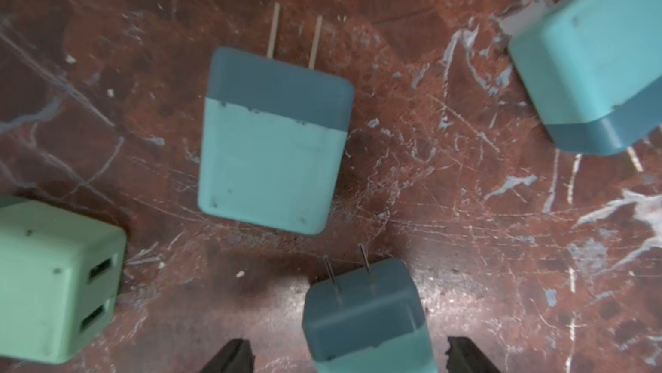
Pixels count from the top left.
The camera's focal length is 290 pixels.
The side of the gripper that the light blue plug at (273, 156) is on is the left.
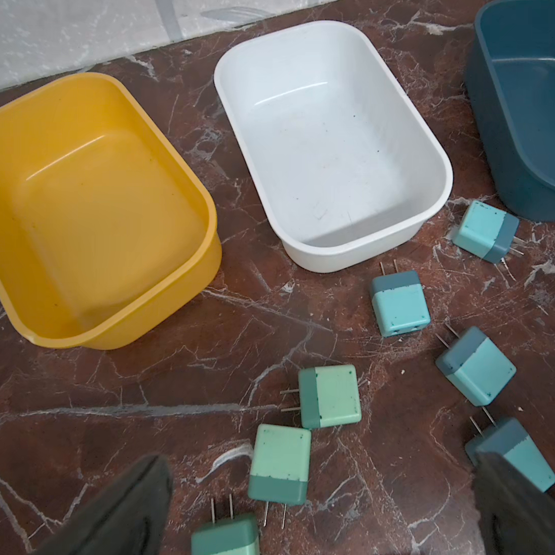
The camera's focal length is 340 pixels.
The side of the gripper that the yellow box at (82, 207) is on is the left.
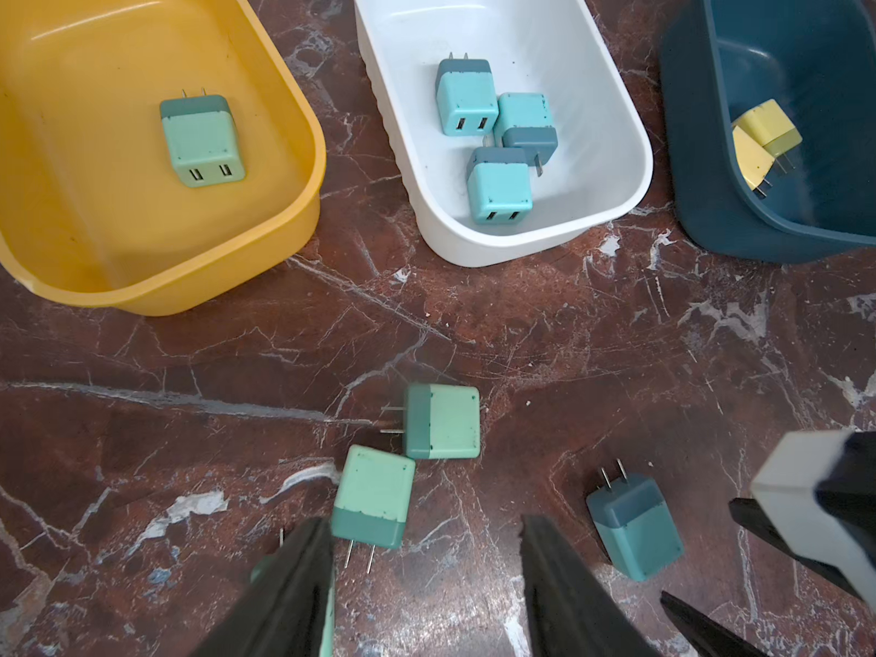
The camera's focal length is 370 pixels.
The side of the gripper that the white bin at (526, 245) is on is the right.
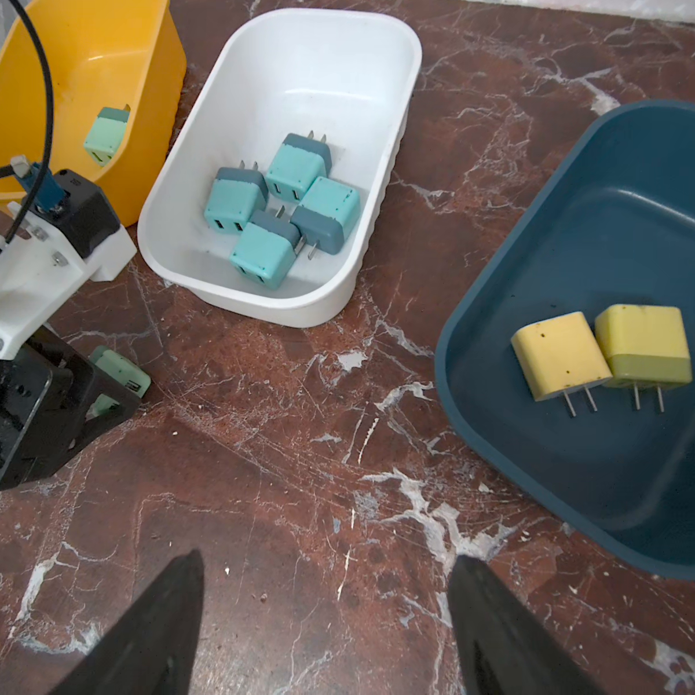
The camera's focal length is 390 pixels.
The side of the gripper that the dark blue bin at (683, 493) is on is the right.
